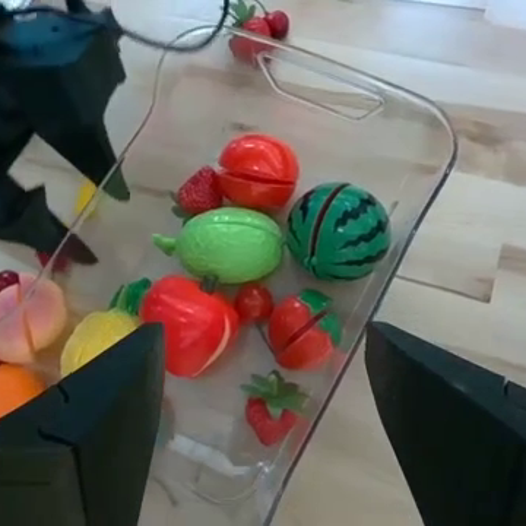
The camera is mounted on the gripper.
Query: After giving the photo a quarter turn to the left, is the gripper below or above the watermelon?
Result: below
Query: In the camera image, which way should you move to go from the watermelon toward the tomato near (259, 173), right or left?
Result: left
